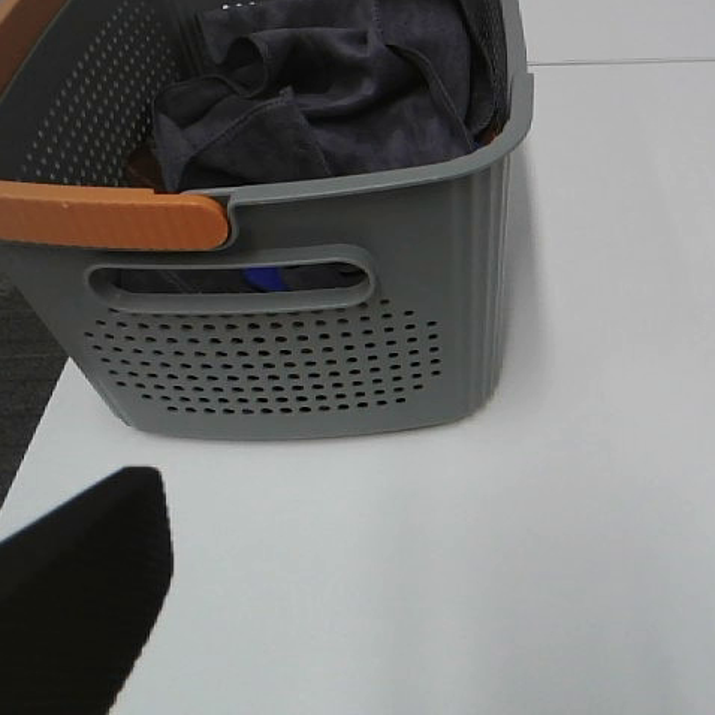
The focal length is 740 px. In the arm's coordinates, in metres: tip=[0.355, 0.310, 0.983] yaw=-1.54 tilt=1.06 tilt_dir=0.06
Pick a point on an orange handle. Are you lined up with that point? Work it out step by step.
Orange handle: at (109, 220)
Where the gripper would land if it went straight down: below the image
Gap right in the image ≈ -0.135 m
Gap up in the image ≈ 0.154 m
Image right, in the arm's axes = (cos(yaw), sin(yaw)) = (cos(-1.54), sin(-1.54)) = (0.031, -1.000)
Image up, in the arm's axes = (-sin(yaw), cos(yaw)) = (1.000, 0.031)
Move = gap right × image right + gap up × image up = -0.135 × (0.031, -1.000) + 0.154 × (1.000, 0.031) = (0.150, 0.140) m
Goal = tip + move = (0.355, 0.310) + (0.150, 0.140) = (0.505, 0.450) m
Distance to move = √(0.150² + 0.140²) = 0.205 m
Lined up (within 0.02 m)? 0.205 ≥ 0.02, so no
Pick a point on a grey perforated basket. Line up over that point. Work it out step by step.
Grey perforated basket: at (304, 358)
Where the gripper would land if it went straight down: below the image
Gap right in the image ≈ -0.083 m
Gap up in the image ≈ 0.164 m
Image right, in the arm's axes = (cos(yaw), sin(yaw)) = (cos(-1.54), sin(-1.54)) = (0.031, -1.000)
Image up, in the arm's axes = (-sin(yaw), cos(yaw)) = (1.000, 0.031)
Move = gap right × image right + gap up × image up = -0.083 × (0.031, -1.000) + 0.164 × (1.000, 0.031) = (0.161, 0.088) m
Goal = tip + move = (0.355, 0.310) + (0.161, 0.088) = (0.516, 0.398) m
Distance to move = √(0.161² + 0.088²) = 0.183 m
Lined up to begin with (within 0.02 m)? 0.183 ≥ 0.02, so no
